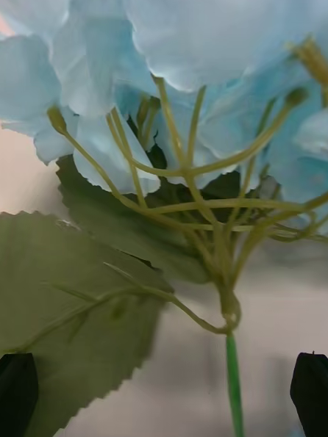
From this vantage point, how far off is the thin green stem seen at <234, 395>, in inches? 5.0 in
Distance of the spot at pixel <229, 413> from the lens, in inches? 4.9 in
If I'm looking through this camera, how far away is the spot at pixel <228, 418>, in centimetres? 12.5 cm
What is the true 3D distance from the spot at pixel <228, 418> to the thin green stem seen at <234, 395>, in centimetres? 1.0 cm
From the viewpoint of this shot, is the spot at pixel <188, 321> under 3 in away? No
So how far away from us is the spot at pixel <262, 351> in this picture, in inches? 5.0 in
